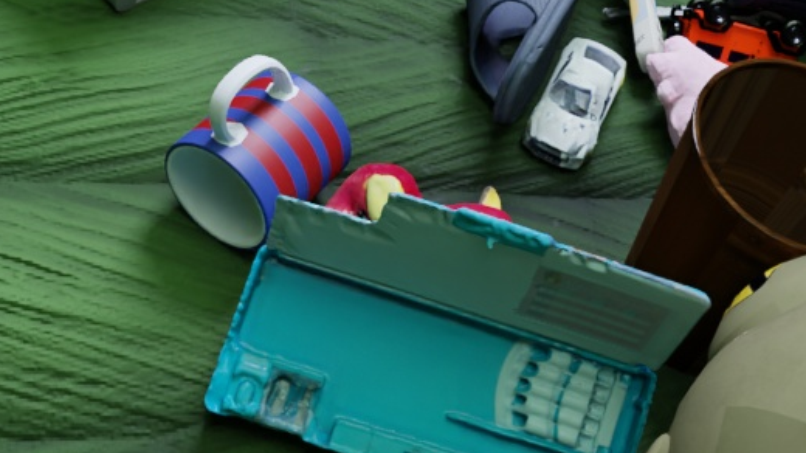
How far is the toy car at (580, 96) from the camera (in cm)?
95.3
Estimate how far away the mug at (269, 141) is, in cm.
80.3
